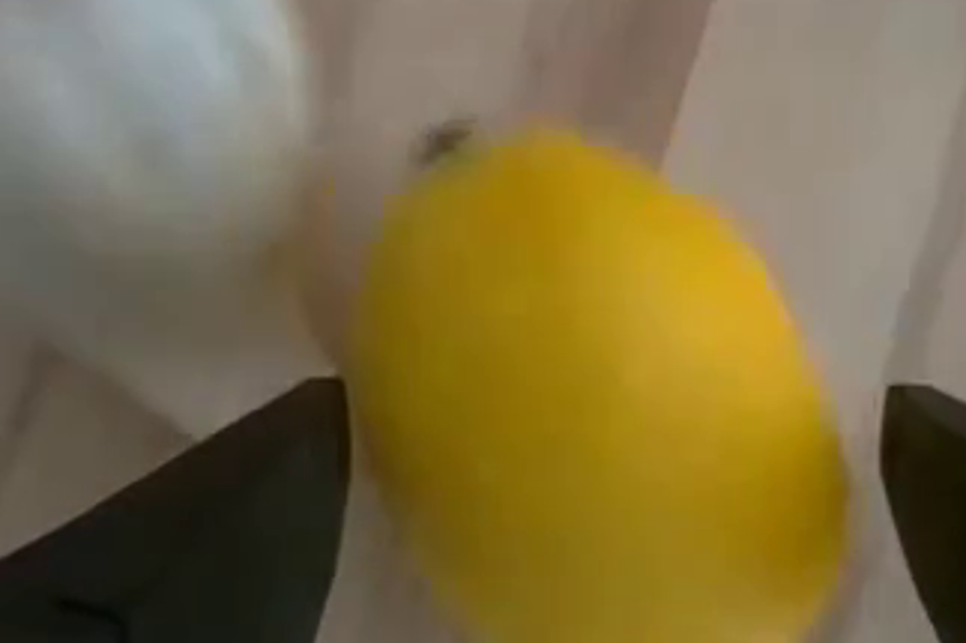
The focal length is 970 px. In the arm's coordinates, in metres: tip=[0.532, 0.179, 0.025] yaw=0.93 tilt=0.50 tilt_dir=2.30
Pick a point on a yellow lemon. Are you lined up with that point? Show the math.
Yellow lemon: at (593, 468)
Spot straight below the gripper: (629, 423)
Offset right in the picture ≈ -0.007 m
Offset up in the picture ≈ -0.004 m
Picture right, in the arm's axes = (cos(yaw), sin(yaw)) = (cos(0.93), sin(0.93)) = (0.598, 0.802)
Picture up, in the arm's axes = (-sin(yaw), cos(yaw)) = (-0.802, 0.598)
Move = offset right · picture right + offset up · picture up = -0.007 · (0.598, 0.802) + (-0.004) · (-0.802, 0.598) = (-0.001, -0.008) m
New position = tip + move = (0.532, 0.179) + (-0.001, -0.008) = (0.531, 0.171) m
Distance to move = √((-0.001)² + (-0.008)²) = 0.008 m
Lined up (within 0.02 m)? 0.008 < 0.02, so yes
